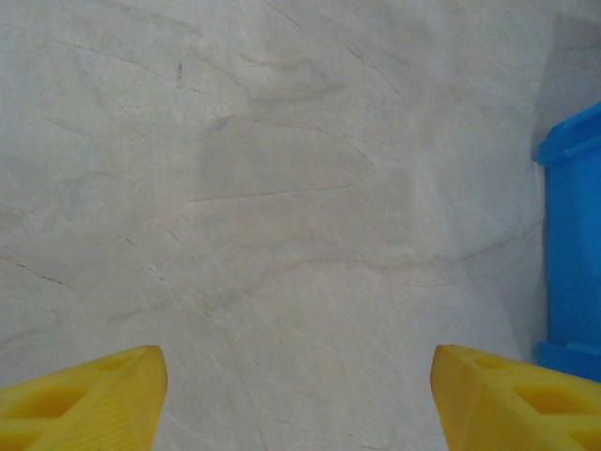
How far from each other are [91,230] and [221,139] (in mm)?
90

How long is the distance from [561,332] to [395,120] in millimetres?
174

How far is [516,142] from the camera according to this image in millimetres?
265

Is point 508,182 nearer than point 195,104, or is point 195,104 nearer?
point 195,104

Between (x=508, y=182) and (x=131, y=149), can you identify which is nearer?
(x=131, y=149)

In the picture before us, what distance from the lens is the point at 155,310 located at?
20.3cm

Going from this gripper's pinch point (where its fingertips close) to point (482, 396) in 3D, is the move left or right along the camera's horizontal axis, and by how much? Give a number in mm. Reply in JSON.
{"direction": "right", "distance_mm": 35}

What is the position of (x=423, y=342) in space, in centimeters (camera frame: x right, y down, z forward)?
(8.0, 7.2, 22.8)

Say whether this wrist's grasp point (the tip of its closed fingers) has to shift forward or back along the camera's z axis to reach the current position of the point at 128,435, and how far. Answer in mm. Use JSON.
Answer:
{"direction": "back", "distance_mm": 19}

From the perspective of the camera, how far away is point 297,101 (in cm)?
23.8

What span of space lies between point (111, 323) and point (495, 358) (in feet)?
0.611

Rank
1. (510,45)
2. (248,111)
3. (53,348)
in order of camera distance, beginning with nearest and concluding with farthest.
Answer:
(53,348)
(248,111)
(510,45)

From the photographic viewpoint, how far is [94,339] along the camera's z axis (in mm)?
195

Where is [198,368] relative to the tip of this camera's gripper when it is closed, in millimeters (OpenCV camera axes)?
(-54, 43, 109)

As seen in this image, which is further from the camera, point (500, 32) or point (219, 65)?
point (500, 32)

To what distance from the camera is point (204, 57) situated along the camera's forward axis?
0.760ft

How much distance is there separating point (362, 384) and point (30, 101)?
252 mm

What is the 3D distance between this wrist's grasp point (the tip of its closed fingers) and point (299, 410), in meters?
0.135

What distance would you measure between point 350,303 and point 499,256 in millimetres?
110

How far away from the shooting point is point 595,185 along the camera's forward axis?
0.227m

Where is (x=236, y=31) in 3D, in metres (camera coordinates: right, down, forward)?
(-0.038, -0.127, 0.238)

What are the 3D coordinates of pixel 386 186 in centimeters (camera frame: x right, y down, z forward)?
(6.0, -2.6, 24.0)

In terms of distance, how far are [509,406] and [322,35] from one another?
0.248 metres

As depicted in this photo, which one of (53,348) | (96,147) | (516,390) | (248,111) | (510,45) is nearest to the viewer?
(516,390)

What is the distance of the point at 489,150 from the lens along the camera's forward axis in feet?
0.853

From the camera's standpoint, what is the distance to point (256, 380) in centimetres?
20.7

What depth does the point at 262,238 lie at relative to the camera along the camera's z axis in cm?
22.0
